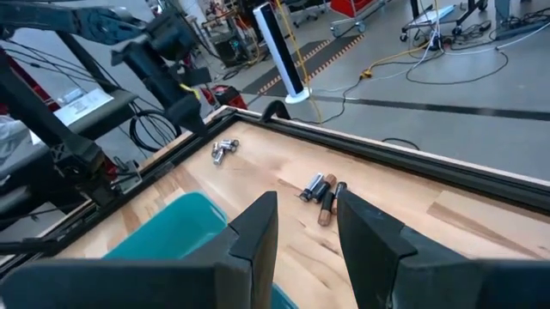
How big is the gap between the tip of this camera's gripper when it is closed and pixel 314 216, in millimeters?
278

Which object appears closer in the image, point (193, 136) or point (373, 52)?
point (193, 136)

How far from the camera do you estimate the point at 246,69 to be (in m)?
4.383

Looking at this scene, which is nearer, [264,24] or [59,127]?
[59,127]

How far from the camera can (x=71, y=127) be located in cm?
92.8

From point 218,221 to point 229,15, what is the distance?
446.2 cm

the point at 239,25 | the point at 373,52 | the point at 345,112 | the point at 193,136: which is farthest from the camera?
the point at 239,25

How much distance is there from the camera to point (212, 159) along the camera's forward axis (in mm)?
645

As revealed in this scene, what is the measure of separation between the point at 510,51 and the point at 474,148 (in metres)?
1.059

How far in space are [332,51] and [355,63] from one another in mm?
708

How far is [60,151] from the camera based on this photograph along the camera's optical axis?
0.553 meters

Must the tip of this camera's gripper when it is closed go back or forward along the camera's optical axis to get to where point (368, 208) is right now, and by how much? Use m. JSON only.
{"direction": "back", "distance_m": 0.020}

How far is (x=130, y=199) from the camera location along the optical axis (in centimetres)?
65.5

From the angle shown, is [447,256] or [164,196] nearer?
[447,256]

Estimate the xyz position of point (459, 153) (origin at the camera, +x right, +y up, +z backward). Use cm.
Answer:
(92.8, 1.8, -141.7)

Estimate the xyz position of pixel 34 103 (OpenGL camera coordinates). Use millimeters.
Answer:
(-464, 102, -527)

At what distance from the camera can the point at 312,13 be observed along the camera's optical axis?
192.11 inches

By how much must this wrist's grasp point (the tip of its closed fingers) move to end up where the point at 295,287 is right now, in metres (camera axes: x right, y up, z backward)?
(0.009, -0.127, -0.198)

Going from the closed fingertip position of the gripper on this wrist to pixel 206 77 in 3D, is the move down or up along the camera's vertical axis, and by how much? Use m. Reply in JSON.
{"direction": "up", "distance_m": 0.174}

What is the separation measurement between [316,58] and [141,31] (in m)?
3.284

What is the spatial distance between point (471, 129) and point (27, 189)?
196.3 cm

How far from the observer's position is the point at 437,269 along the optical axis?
5.2 cm

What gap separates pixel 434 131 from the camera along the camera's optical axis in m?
1.622

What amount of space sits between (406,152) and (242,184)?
27.9 centimetres

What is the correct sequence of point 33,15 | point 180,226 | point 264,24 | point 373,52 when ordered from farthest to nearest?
point 373,52 → point 264,24 → point 33,15 → point 180,226

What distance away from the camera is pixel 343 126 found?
2.077 meters

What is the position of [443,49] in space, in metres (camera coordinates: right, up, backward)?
(1.414, 0.917, -2.357)
